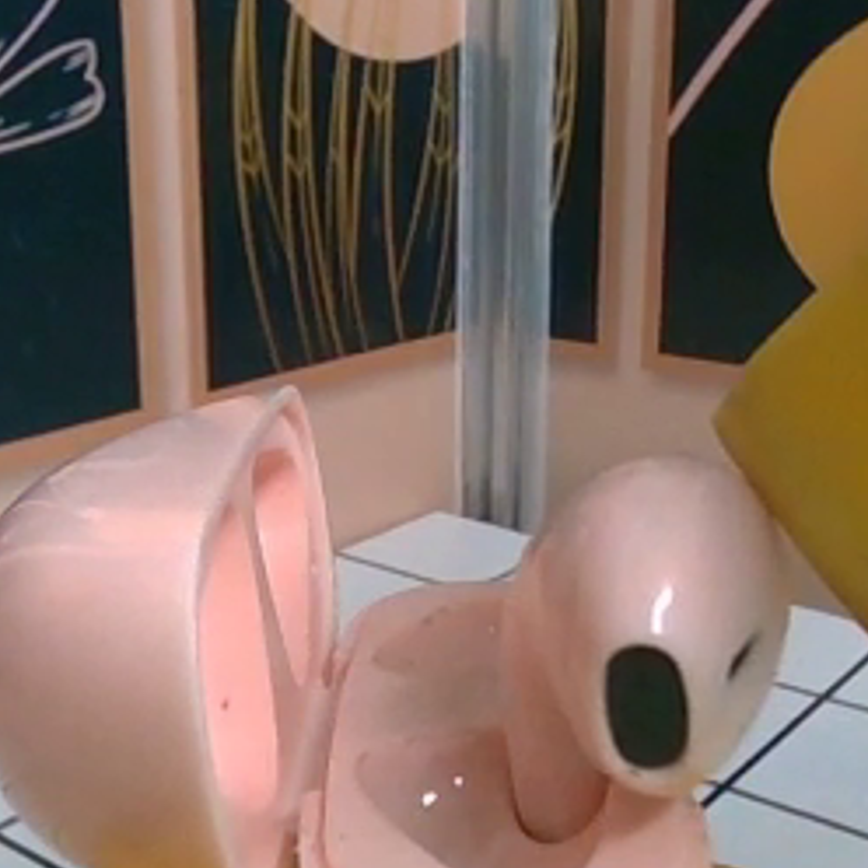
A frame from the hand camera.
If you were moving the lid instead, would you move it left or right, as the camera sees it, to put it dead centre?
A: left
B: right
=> B
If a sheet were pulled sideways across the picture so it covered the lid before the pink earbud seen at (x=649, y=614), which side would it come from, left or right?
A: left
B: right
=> A
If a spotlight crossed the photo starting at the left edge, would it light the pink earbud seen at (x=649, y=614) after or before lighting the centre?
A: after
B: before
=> A
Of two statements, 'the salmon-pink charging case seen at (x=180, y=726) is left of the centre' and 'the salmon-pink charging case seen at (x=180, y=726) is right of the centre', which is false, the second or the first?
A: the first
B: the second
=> B
